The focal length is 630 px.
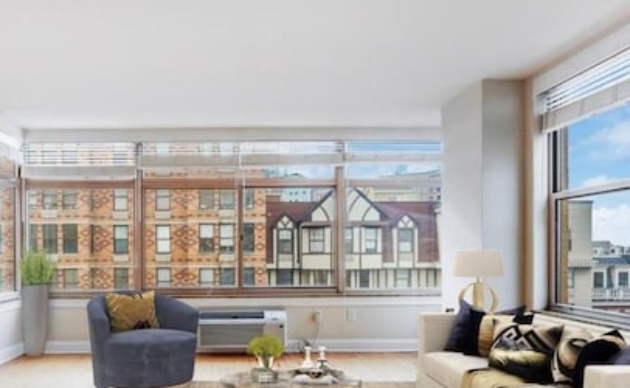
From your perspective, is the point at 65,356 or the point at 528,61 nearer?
the point at 528,61

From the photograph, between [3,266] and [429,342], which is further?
[3,266]

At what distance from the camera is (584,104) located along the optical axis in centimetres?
510

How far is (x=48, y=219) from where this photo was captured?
7.45 meters

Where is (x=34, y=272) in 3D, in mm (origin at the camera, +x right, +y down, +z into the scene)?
(-3272, 909, 7039)

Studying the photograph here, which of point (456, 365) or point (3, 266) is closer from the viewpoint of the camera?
point (456, 365)

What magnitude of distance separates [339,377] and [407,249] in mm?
4179

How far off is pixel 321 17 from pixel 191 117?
3179 millimetres

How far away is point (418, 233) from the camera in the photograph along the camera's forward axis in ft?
26.1

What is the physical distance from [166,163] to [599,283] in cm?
486

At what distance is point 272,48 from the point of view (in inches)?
188

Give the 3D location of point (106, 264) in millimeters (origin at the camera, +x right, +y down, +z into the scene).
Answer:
(-2560, 862, 7491)

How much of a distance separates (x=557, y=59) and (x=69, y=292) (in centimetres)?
574

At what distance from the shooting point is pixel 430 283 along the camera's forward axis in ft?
26.0

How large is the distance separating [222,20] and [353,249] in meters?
4.26

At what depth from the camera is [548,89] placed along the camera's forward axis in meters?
5.56

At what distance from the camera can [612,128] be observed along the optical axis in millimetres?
4978

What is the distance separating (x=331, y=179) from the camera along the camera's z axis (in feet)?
25.9

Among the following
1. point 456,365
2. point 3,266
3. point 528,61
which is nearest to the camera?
point 456,365

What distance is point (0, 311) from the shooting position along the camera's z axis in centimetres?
641

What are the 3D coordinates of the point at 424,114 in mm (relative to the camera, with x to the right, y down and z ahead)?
(1190, -874, 7243)

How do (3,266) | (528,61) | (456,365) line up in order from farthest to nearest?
1. (3,266)
2. (528,61)
3. (456,365)

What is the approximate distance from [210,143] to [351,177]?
5.87 feet
